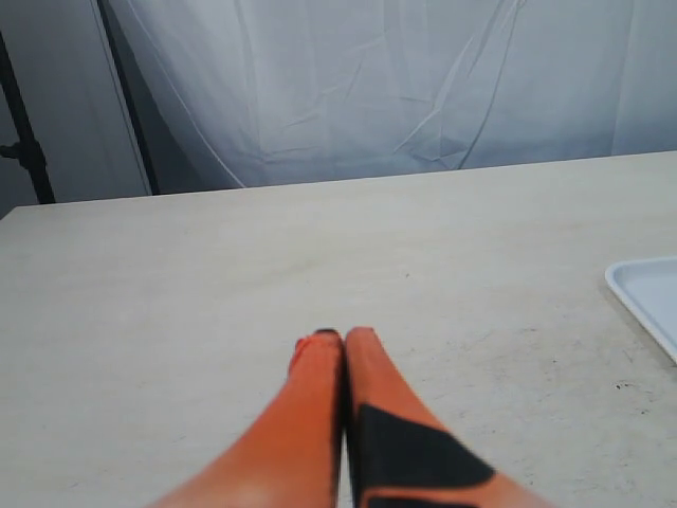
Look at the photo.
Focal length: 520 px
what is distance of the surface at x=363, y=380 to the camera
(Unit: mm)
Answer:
Estimated at 91 mm.
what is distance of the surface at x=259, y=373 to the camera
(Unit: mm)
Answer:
Estimated at 389 mm.
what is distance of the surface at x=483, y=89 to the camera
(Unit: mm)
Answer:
Estimated at 691 mm.
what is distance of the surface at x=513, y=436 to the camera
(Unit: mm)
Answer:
Estimated at 324 mm.
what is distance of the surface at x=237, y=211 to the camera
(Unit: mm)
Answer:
Estimated at 639 mm.
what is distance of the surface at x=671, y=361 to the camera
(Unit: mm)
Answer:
Estimated at 368 mm.
